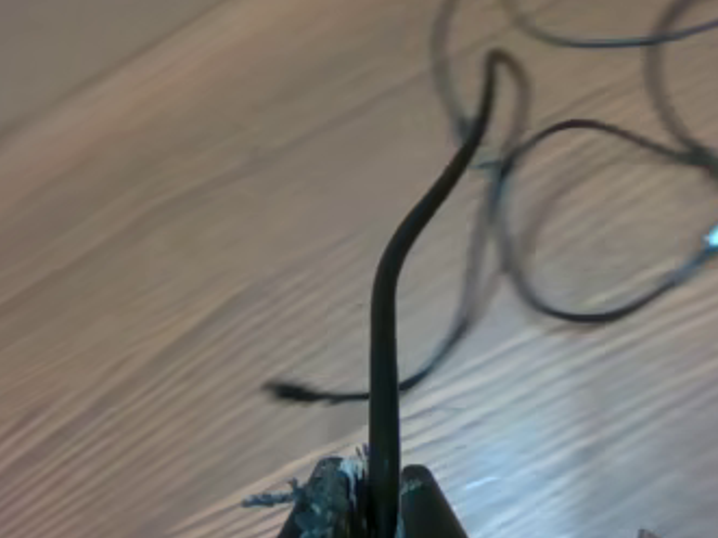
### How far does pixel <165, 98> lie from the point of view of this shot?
57.1 centimeters.

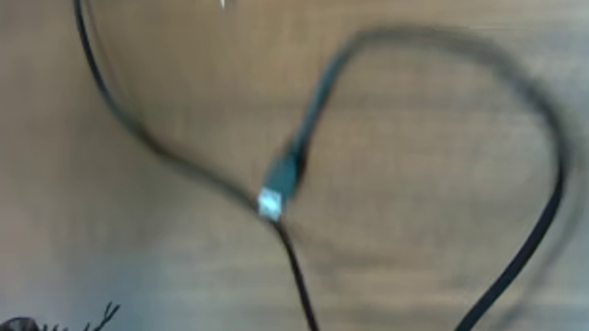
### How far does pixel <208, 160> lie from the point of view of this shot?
39.3 centimeters.

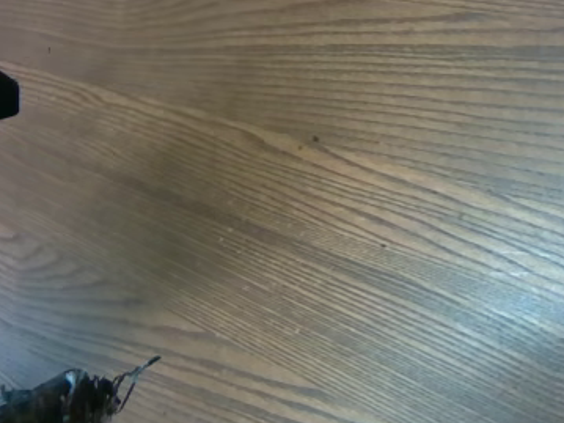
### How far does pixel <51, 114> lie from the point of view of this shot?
56.1 centimeters.

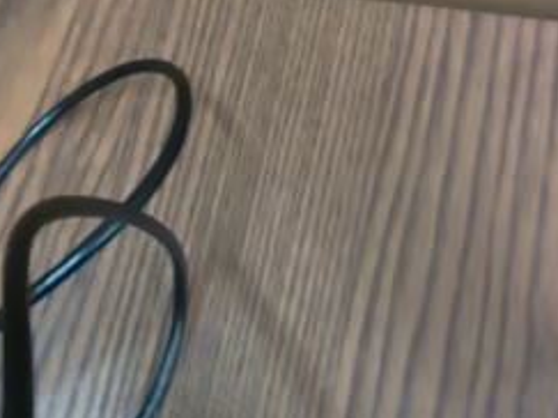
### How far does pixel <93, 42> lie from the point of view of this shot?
29.4 centimeters.

